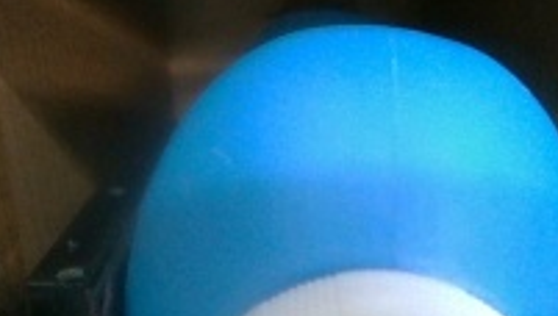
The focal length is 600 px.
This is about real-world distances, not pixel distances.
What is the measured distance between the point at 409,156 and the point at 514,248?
1.7 centimetres

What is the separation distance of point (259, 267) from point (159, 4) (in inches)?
6.23

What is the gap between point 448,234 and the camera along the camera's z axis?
0.231 ft

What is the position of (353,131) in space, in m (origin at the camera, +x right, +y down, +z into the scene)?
(0.009, -0.003, 0.071)

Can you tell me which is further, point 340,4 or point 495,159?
point 340,4

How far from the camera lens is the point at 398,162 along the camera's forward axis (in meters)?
0.071

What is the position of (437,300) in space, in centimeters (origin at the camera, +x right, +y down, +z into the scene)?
(1.7, 1.5, 6.5)

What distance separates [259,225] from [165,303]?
0.017 metres

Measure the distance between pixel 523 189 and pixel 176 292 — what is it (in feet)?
0.145

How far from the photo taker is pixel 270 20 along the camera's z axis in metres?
0.217

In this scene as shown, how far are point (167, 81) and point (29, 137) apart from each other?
0.395 feet

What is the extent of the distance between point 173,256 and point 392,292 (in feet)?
0.091

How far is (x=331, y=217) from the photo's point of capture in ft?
0.228

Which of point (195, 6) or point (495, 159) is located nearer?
point (495, 159)

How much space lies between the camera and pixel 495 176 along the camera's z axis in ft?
0.238

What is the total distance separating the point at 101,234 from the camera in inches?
3.19

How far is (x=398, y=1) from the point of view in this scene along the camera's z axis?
21.9 cm

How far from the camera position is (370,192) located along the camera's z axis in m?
0.070

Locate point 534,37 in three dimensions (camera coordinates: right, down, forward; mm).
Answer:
(43, -20, 104)

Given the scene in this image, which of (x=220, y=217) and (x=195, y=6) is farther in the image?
(x=195, y=6)

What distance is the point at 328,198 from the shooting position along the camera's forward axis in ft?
0.229
